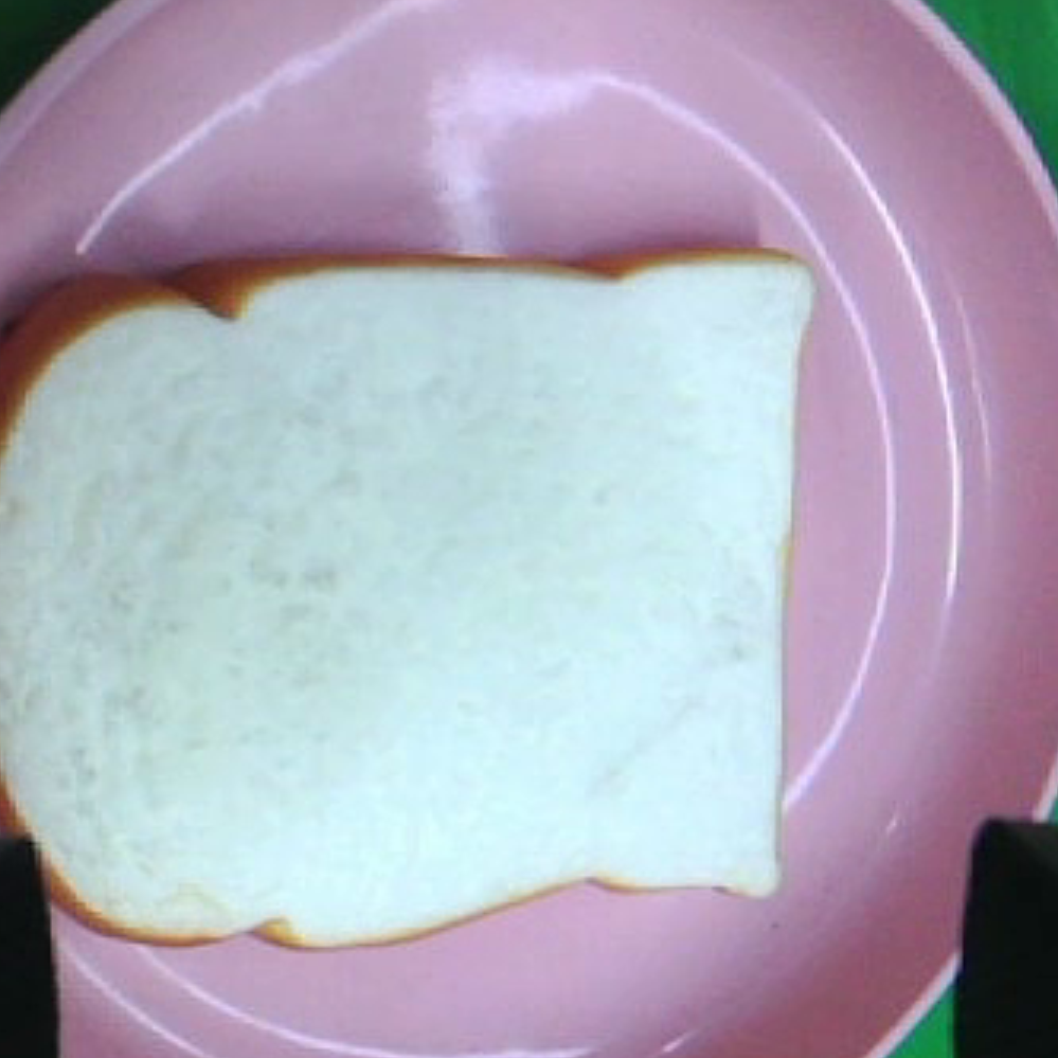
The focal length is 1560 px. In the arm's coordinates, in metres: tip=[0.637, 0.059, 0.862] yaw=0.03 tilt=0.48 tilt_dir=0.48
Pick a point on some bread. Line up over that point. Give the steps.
Bread: at (370, 567)
Spot straight below the gripper: (161, 644)
Offset right in the picture ≈ 0.029 m
Offset up in the picture ≈ 0.009 m
Picture right, in the arm's axes = (cos(yaw), sin(yaw)) = (cos(0.03), sin(0.03)) = (1.000, 0.030)
Picture up, in the arm's axes = (-sin(yaw), cos(yaw)) = (-0.030, 1.000)
Move = offset right × picture right + offset up × picture up = 0.029 × (1.000, 0.030) + 0.009 × (-0.030, 1.000) = (0.029, 0.010) m
New position = tip + move = (0.637, 0.059) + (0.029, 0.010) = (0.666, 0.069) m
Length of the move = √(0.029² + 0.010²) = 0.031 m
Lined up already (within 0.02 m)? 0.031 ≥ 0.02, so no
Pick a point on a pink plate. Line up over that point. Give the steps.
Pink plate: at (560, 55)
Spot straight below the gripper: (161, 644)
Offset right in the picture ≈ 0.066 m
Offset up in the picture ≈ 0.084 m
Picture right, in the arm's axes = (cos(yaw), sin(yaw)) = (cos(0.03), sin(0.03)) = (1.000, 0.030)
Picture up, in the arm's axes = (-sin(yaw), cos(yaw)) = (-0.030, 1.000)
Move = offset right × picture right + offset up × picture up = 0.066 × (1.000, 0.030) + 0.084 × (-0.030, 1.000) = (0.063, 0.086) m
New position = tip + move = (0.637, 0.059) + (0.063, 0.086) = (0.700, 0.145) m
Length of the move = √(0.063² + 0.086²) = 0.107 m
Lined up already (within 0.02 m)? 0.107 ≥ 0.02, so no
